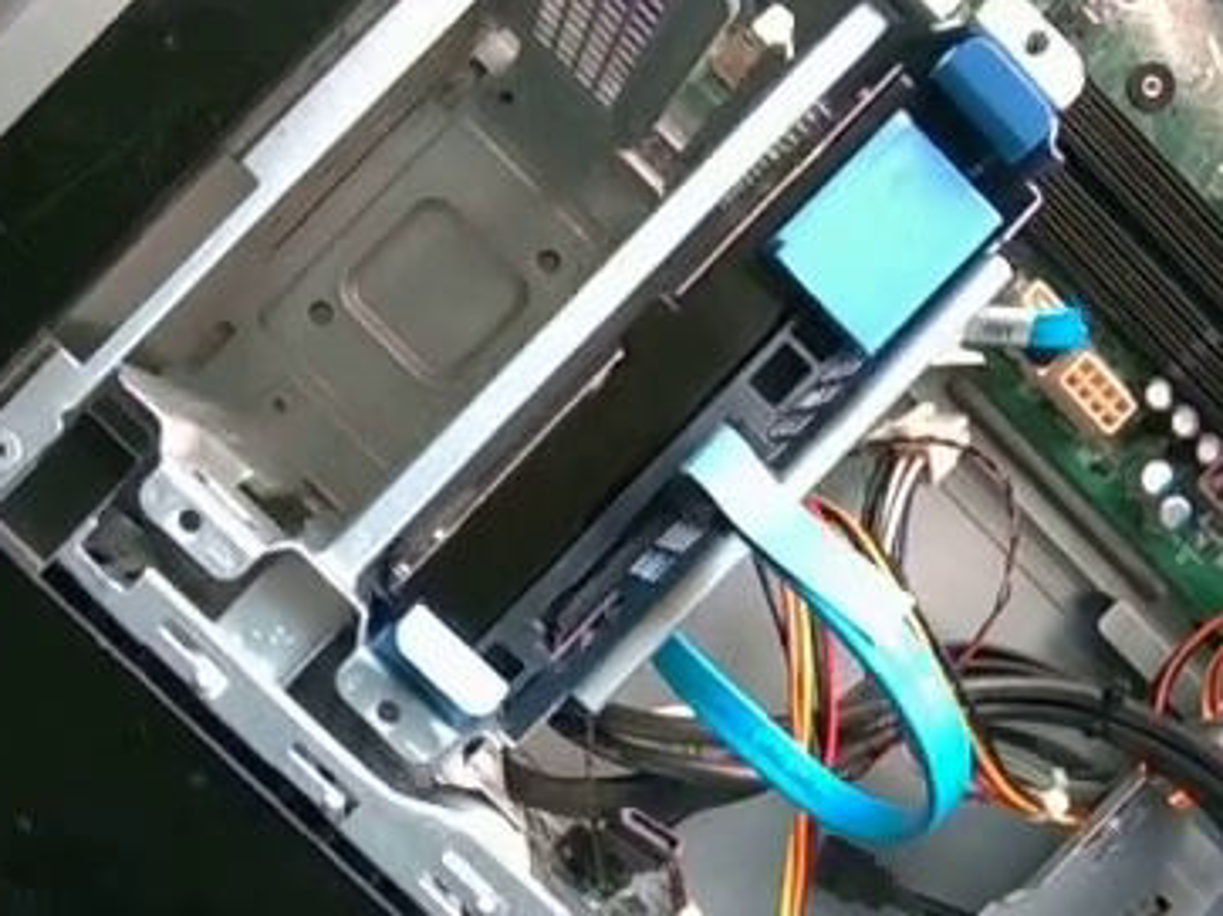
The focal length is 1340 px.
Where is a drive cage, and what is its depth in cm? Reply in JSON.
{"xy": [396, 275], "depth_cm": 32.8}
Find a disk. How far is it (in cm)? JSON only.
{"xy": [670, 528], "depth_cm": 18.4}
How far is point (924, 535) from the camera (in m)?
0.336
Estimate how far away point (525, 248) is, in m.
0.329
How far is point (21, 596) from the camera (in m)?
0.157
